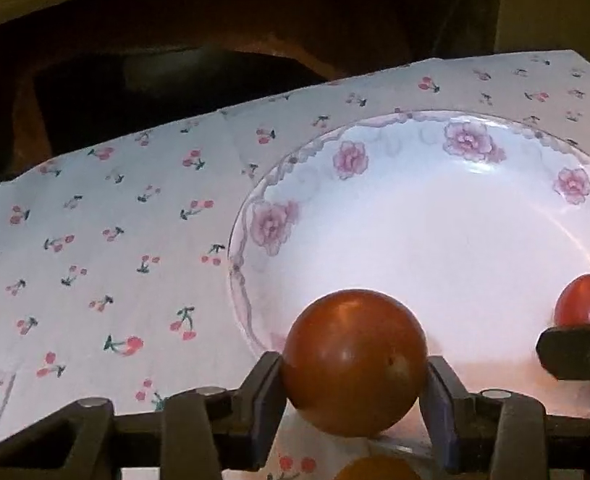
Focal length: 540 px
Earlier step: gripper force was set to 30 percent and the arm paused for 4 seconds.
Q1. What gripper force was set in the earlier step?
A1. 30 percent

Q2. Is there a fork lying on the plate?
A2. No, there isn't.

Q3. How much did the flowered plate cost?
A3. The photo can't show what the plate cost.

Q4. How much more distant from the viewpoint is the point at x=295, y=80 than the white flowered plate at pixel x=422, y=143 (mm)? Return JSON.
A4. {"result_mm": 124}

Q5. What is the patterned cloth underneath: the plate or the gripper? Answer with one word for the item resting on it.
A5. Plate

